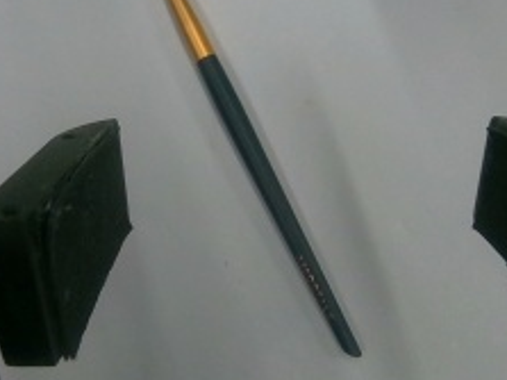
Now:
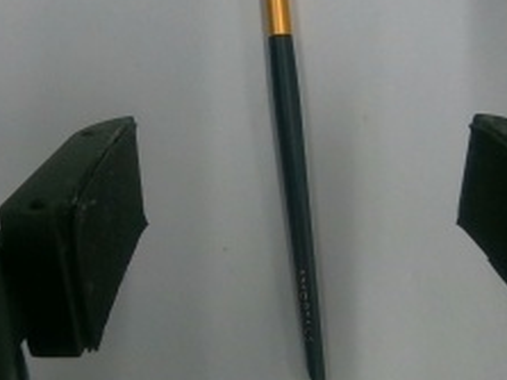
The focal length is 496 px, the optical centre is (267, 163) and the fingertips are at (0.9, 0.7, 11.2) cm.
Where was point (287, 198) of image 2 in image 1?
[265, 198]
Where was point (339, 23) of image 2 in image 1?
[254, 28]
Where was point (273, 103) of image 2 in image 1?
[222, 120]
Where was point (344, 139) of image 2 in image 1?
[296, 128]
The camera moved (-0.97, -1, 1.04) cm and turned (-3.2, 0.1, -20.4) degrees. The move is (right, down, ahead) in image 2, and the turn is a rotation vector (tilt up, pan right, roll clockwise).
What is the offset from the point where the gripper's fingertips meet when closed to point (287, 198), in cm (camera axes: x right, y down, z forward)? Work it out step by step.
Match in image 1: (265, 198)
Lens distortion: small
Without the rotation = (265, 198) rotated by (3.2, -0.1, 20.4) degrees = (257, 168)
Disparity in x = 257 - 287 = -30 px
Pixels from centre = 257 - 267 = -10 px
Depth = (focal length * move right - pixels from centre * move ahead) / disparity = (496 * (-0.97) - (-10) * 1.04) / (-30) = (-481.12 - (-10.4)) / (-30) = -470.72 / (-30) = 15.7 cm
Right of the camera = (x - centre x) * depth / focal length = (287 - 267) * 15.7 / 496 = 0.6 cm
Down from the camera = (y - centre y) * depth / focal length = (198 - 163) * 15.7 / 496 = 1.1 cm
Offset = (right, down, depth) - fingertips = (0.6, 1.1, 15.7) - (0.9, 0.7, 11.2) = (-0.3, 0.4, 4.5) cm
Is that point where the fingertips would close? no
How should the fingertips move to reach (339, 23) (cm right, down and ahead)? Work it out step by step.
Match in image 1: (254, 28)
Lens distortion: small
Without the rotation = (254, 28) rotated by (3.2, -0.1, 20.4) degrees = (307, 2)
Disparity in x = 307 - 339 = -32 px
Pixels from centre = 307 - 267 = 40 px
Depth = (focal length * move right - pixels from centre * move ahead) / disparity = (496 * (-0.97) - 40 * 1.04) / (-32) = (-481.12 - 41.6) / (-32) = -522.72 / (-32) = 16.3 cm
Right of the camera = (x - centre x) * depth / focal length = (339 - 267) * 16.3 / 496 = 2.4 cm
Down from the camera = (y - centre y) * depth / focal length = (23 - 163) * 16.3 / 496 = -4.6 cm
Offset = (right, down, depth) - fingertips = (2.4, -4.6, 16.3) - (0.9, 0.7, 11.2) = (1.5, -5.3, 5.1) cm
Is that point where the fingertips would close? no
